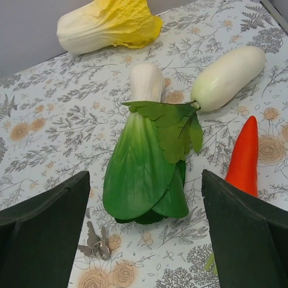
**Question:** How far is the white vegetable at [228, 77] laterally from where the fingertips are? Measure in inches. Roughly is fine. Say it as you would aloud.
**Answer:** Four inches right.

**Question:** Is the bok choy at [147, 153] at a distance of less than 10 inches from the tips of the gripper fingers? Reply YES or NO.
**Answer:** YES.

**Question:** How far does the TCP still need to travel forward to reach the level of the white vegetable at [228, 77]? Measure in inches. Roughly is fine. Say it as you would aloud.
**Answer:** Seven inches.

**Question:** What distance along the pointing axis separates the jaws from the orange carrot at [244, 158]? Measure in inches. Roughly is fine. Say it as you would aloud.
**Answer:** Three inches.

**Question:** Sideways move to line up with the orange carrot at [244, 158], please. Measure in inches. Roughly is fine. Say it as you would aloud.
**Answer:** Four inches right.

